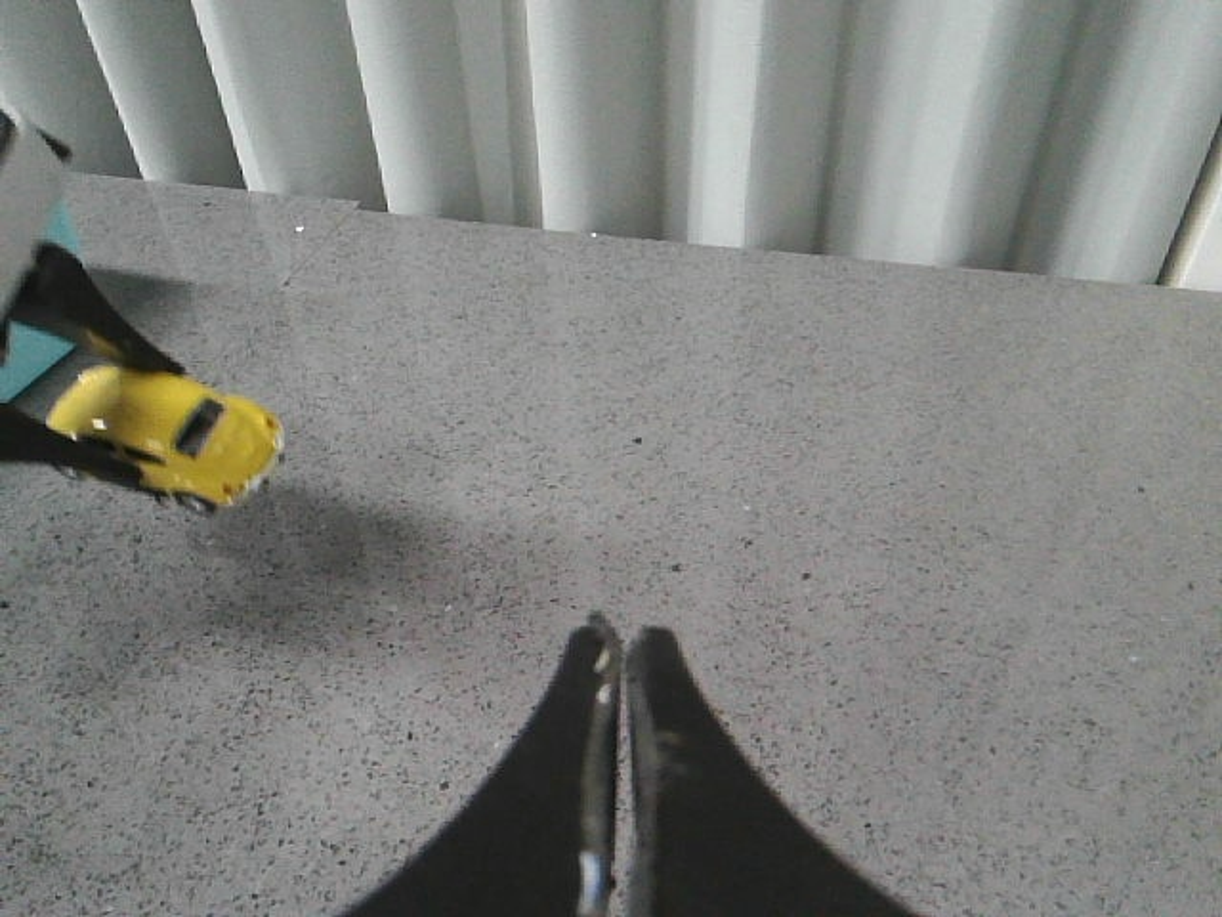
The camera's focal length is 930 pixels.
Prompt: gripper aperture needed for the yellow beetle at (x=205, y=447)?
Response: 4.5 centimeters

Prompt: Give me the range from the camera to the yellow beetle at (x=205, y=447).
Response: 35.3 centimeters

